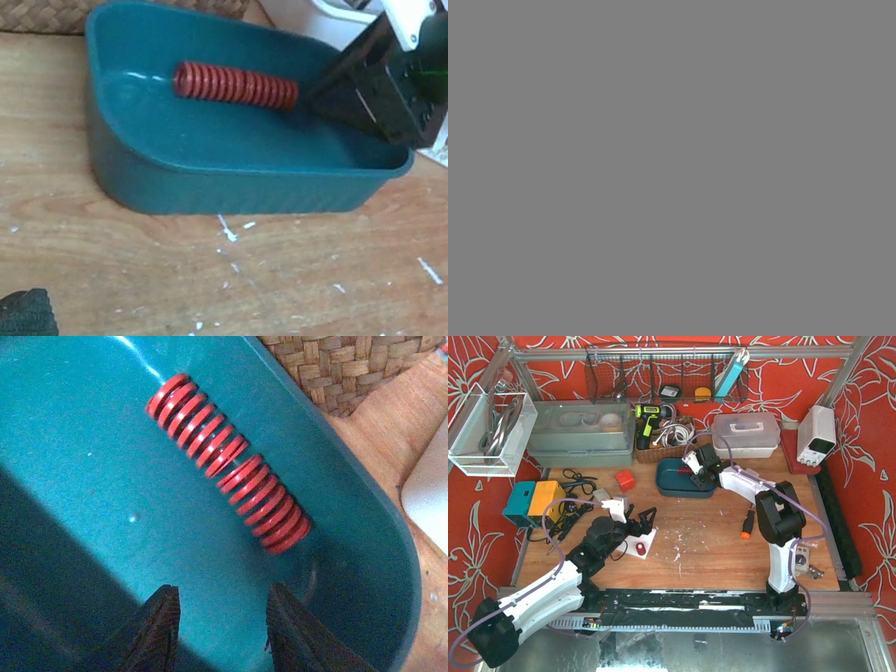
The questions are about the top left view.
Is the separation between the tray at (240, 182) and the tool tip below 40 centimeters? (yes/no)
Yes
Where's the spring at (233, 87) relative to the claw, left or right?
Left
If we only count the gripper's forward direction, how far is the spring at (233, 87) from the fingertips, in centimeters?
32.0 centimeters
